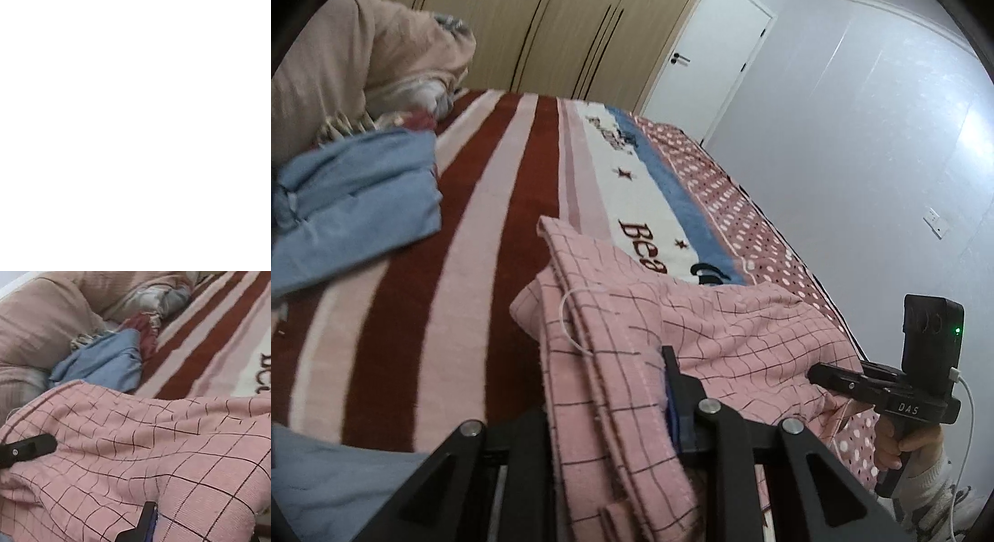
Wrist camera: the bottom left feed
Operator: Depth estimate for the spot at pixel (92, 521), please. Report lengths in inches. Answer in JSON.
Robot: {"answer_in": 5.5}
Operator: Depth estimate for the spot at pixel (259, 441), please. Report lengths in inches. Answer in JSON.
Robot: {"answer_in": 3.8}
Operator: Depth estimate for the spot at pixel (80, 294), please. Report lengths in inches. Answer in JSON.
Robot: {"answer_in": 27.7}
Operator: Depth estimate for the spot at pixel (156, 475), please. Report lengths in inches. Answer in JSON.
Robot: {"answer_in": 5.3}
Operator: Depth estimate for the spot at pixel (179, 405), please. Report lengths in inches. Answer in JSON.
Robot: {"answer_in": 7.2}
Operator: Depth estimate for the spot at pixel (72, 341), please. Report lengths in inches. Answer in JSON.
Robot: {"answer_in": 28.1}
